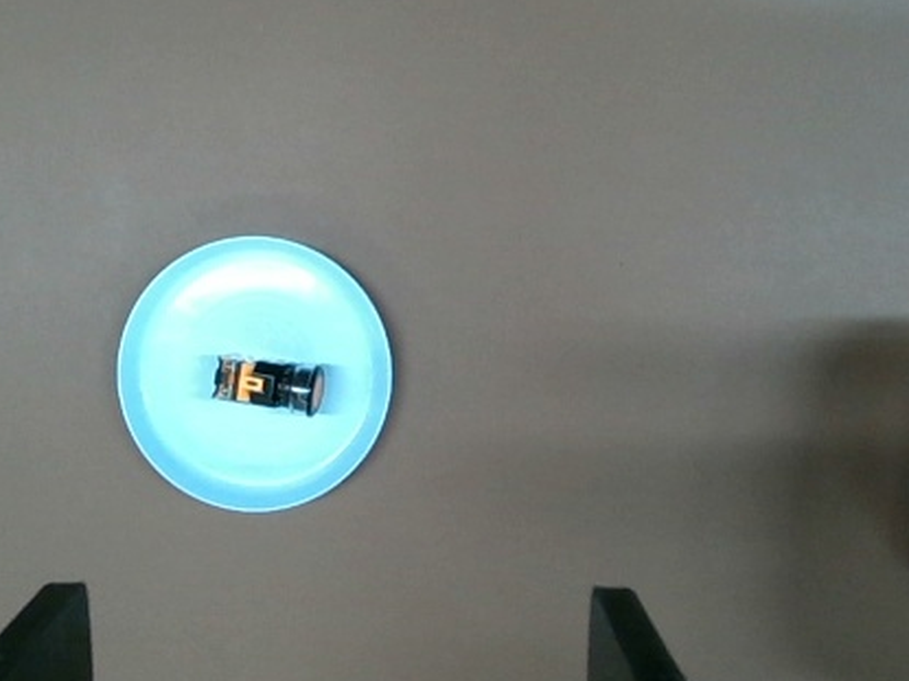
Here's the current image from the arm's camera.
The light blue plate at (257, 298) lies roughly 43 cm from the fingertips.
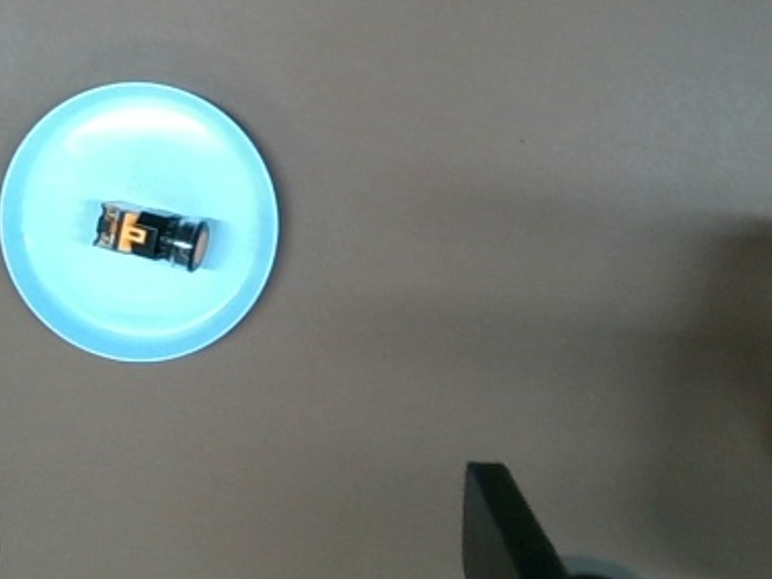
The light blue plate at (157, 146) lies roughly 39 cm from the fingertips.
